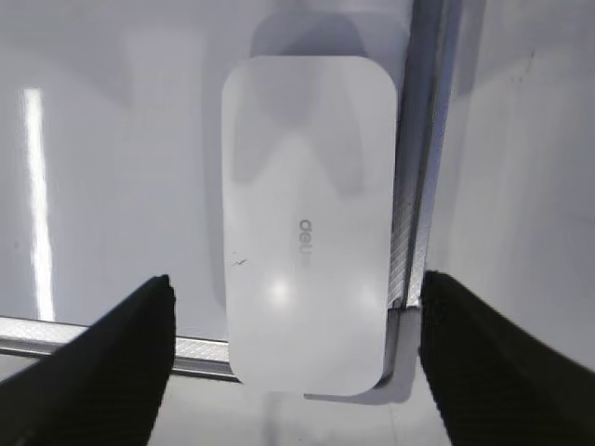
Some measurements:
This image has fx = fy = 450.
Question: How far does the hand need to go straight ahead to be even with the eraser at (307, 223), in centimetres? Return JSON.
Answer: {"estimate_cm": 5.7}

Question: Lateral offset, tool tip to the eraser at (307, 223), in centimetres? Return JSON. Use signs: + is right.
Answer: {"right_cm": 0.6}

